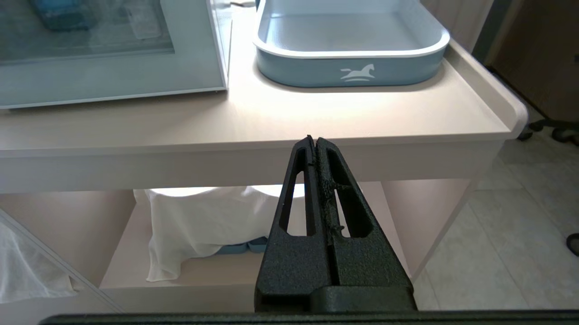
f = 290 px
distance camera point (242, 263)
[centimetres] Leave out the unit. 79.3
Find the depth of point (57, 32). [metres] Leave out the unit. 0.388
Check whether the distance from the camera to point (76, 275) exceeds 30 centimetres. yes
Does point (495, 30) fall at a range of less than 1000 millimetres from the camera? no
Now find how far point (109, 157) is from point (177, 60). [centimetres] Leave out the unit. 16.9
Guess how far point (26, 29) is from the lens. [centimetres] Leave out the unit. 38.2
